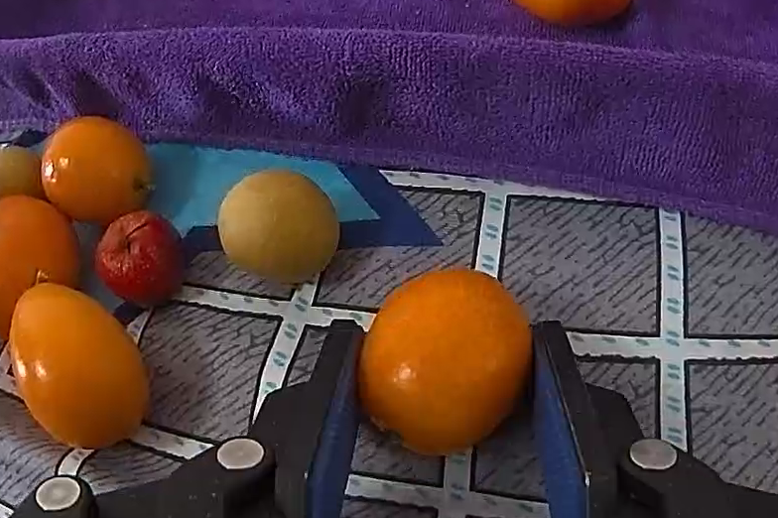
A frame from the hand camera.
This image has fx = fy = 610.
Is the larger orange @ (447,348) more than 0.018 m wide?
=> Yes.
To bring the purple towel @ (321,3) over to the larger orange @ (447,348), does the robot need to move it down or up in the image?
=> Down.
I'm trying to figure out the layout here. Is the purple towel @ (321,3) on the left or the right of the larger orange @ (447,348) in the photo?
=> Left.
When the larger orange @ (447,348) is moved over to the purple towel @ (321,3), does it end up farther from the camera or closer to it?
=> Farther.
